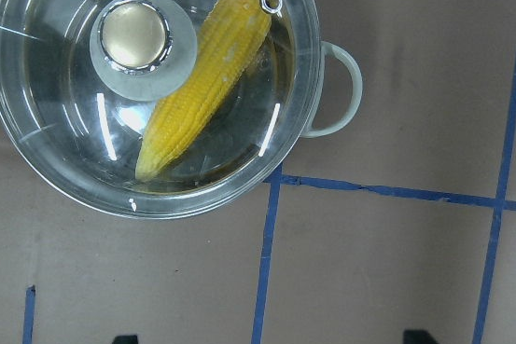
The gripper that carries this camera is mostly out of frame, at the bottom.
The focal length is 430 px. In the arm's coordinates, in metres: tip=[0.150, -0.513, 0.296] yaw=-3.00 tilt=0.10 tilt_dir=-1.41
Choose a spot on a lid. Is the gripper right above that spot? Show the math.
Lid: pixel (154, 83)
Spot straight below the gripper: (249, 237)
Error right in the picture ≈ -0.062 m
Error up in the picture ≈ 0.124 m
Picture right, in the arm's axes = (cos(yaw), sin(yaw)) = (cos(-3.00), sin(-3.00)) = (-0.990, -0.141)
Picture up, in the arm's axes = (-sin(yaw), cos(yaw)) = (0.141, -0.990)
Move = error right × picture right + error up × picture up = -0.062 × (-0.990, -0.141) + 0.124 × (0.141, -0.990) = (0.079, -0.114) m
Target = tip + move = (0.150, -0.513) + (0.079, -0.114) = (0.229, -0.627) m
Length of the move = √(0.079² + (-0.114)²) = 0.139 m
Lined up (within 0.02 m)? 0.139 ≥ 0.02, so no
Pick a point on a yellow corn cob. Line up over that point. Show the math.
Yellow corn cob: pixel (232, 32)
Spot straight below the gripper: (249, 237)
Error right in the picture ≈ -0.012 m
Error up in the picture ≈ 0.180 m
Picture right, in the arm's axes = (cos(yaw), sin(yaw)) = (cos(-3.00), sin(-3.00)) = (-0.990, -0.141)
Picture up, in the arm's axes = (-sin(yaw), cos(yaw)) = (0.141, -0.990)
Move = error right × picture right + error up × picture up = -0.012 × (-0.990, -0.141) + 0.180 × (0.141, -0.990) = (0.037, -0.177) m
Target = tip + move = (0.150, -0.513) + (0.037, -0.177) = (0.187, -0.690) m
Length of the move = √(0.037² + (-0.177)²) = 0.181 m
Lined up before the move (within 0.02 m)? 0.181 ≥ 0.02, so no
